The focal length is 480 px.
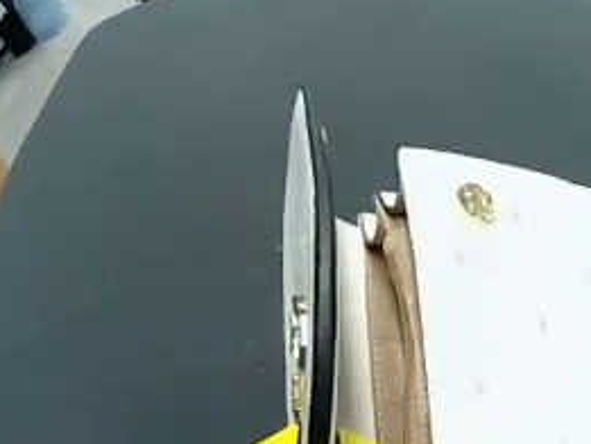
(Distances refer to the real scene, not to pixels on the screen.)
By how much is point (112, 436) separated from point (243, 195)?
0.187 metres

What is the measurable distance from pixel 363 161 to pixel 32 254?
11.56 inches

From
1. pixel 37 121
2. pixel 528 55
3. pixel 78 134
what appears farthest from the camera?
pixel 37 121

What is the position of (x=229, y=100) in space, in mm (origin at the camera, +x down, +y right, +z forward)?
(-108, -58, 414)

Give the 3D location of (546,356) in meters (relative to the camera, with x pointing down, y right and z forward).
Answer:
(0.047, 0.090, 0.149)

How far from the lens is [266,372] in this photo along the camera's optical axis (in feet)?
0.849

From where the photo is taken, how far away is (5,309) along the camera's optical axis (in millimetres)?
355

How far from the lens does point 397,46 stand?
0.395m

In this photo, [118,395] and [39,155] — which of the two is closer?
[118,395]

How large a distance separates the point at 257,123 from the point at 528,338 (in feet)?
0.936

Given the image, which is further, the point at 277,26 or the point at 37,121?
the point at 37,121

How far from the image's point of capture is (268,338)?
0.890ft

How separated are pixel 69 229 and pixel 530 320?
0.362 m

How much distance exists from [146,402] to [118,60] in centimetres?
42.9

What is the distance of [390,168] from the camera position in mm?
317

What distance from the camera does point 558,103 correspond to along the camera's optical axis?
0.312 m

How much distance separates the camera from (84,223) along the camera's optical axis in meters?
0.381

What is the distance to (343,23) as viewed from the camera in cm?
43.8

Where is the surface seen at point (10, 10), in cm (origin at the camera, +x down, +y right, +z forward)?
(-161.5, -212.4, 286.6)

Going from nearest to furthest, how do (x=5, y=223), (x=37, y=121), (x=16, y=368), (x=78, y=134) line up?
(x=16, y=368) < (x=5, y=223) < (x=78, y=134) < (x=37, y=121)

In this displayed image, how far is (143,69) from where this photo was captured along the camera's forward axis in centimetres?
50.2

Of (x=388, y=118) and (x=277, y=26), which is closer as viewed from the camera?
(x=388, y=118)

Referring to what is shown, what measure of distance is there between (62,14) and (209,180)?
3.433 meters
